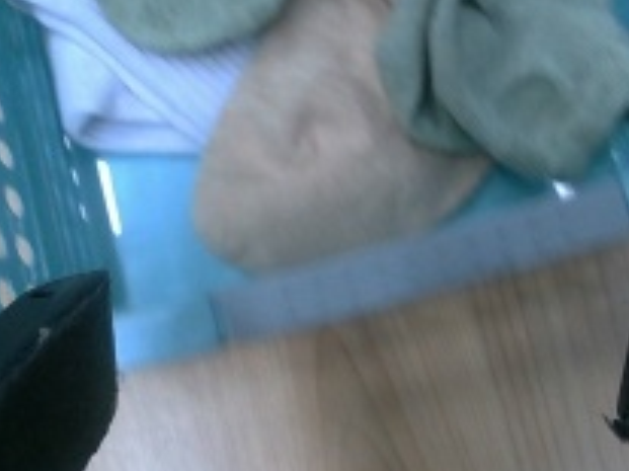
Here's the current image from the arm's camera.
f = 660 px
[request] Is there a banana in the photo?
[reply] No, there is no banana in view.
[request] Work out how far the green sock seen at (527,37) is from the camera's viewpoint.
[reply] 180 mm.
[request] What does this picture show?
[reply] It is a blurry close-up of a teal plastic basket holding tan, green and pale fabric items, resting on a wood-look surface, with dark gripper parts at the edges.
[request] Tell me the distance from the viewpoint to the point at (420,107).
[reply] 172 mm.
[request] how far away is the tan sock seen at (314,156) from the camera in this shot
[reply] 181 mm.
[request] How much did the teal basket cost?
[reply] The photo doesn't show the basket's price, so I can't tell.
